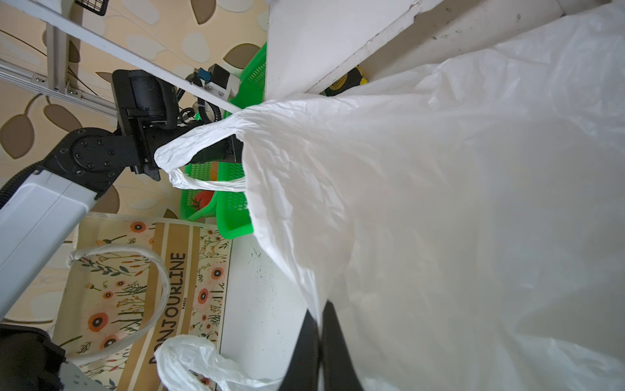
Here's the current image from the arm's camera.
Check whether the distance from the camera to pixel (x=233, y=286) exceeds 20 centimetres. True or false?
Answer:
True.
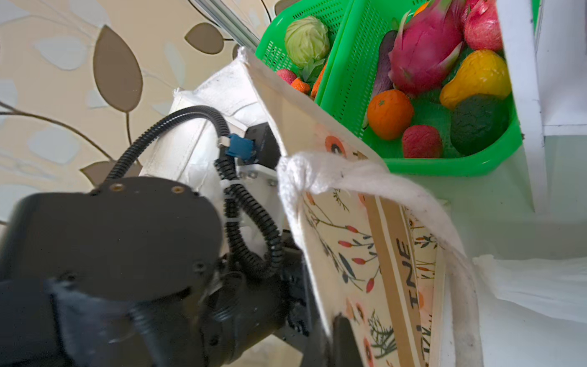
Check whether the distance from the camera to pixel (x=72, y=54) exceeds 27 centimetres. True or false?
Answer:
True.
